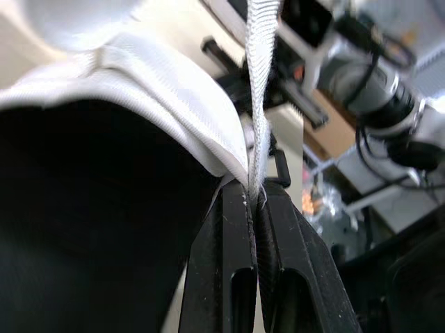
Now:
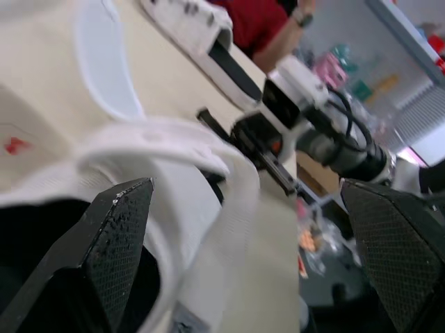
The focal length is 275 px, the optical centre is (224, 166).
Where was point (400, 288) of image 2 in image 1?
on the gripper
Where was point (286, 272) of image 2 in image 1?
hidden
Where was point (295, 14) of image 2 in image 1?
out of view
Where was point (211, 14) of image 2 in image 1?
out of view
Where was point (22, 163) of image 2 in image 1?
out of view
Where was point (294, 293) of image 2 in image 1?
hidden
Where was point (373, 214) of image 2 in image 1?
on the gripper
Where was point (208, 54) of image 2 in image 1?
out of view
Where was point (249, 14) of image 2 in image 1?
out of view
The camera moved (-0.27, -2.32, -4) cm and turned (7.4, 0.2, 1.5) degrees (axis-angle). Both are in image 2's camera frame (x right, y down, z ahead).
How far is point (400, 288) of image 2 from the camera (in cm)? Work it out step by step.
Match in image 1: it moves with the camera, so can't triangulate
Estimated depth ≈ 6.8 cm
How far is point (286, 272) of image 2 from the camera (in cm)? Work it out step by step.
Match in image 1: hidden, so can't triangulate
Estimated depth ≈ 26.6 cm
